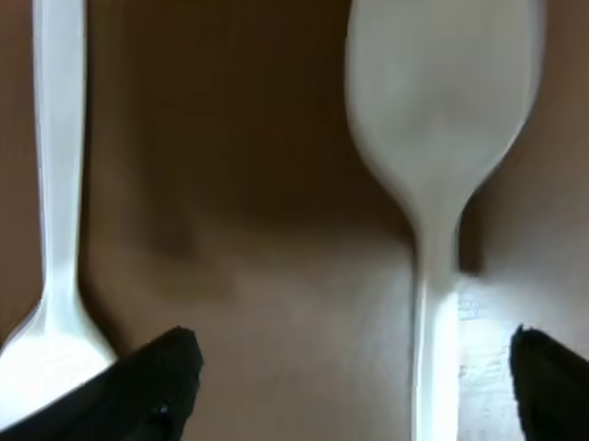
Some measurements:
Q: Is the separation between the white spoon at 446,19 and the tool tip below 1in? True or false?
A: false
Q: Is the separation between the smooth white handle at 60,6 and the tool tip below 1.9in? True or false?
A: false
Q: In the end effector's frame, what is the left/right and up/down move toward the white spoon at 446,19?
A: 0.8in to the right; 2.6in up
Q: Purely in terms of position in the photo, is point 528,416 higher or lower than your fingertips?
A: lower
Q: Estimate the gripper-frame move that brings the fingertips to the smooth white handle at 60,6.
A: 2.5in to the left; 2.6in up; 1.4in forward
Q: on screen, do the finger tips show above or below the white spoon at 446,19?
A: below
